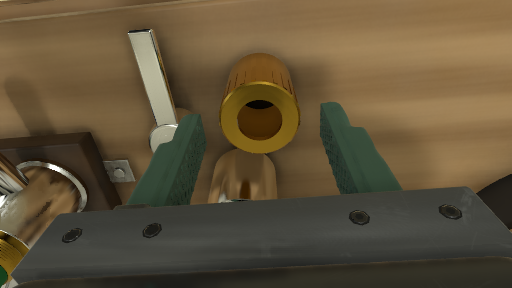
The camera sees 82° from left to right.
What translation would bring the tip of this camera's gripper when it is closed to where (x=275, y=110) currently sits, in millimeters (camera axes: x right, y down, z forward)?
(11, -14, 53)

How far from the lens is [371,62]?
208mm

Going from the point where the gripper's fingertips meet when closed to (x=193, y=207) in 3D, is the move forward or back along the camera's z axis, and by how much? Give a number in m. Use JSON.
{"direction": "back", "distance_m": 0.085}

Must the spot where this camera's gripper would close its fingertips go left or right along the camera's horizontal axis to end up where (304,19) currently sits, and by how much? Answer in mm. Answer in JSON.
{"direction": "right", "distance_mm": 29}

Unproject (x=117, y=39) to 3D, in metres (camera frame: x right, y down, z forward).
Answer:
(-0.095, -0.071, 0.201)

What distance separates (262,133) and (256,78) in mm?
46

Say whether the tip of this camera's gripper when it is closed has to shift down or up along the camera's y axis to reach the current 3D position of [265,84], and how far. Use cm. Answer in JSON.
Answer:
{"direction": "up", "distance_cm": 2.0}

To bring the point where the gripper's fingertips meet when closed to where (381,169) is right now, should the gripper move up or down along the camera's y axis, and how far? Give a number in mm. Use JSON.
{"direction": "down", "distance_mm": 20}

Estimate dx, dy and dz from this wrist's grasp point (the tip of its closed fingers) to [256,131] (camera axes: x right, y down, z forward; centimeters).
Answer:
(-0.3, 0.3, 3.4)

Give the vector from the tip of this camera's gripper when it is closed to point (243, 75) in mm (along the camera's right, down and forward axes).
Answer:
(-10, -28, 4)

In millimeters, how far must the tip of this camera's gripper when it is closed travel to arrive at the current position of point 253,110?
63

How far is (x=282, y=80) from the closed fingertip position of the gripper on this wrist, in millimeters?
28

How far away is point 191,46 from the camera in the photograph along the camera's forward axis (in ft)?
0.666

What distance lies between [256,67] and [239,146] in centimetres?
4.9

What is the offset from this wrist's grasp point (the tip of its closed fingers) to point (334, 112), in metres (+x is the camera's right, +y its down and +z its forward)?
(0.035, -0.004, -0.020)

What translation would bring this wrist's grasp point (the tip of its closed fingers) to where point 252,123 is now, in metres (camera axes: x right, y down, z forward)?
(-0.005, -0.003, 0.043)

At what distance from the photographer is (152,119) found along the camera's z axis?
233 millimetres

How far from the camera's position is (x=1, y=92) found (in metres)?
0.222

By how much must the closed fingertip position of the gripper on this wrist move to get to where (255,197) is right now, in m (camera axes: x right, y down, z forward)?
(-0.003, 0.047, 0.034)

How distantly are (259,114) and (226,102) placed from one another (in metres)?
0.062
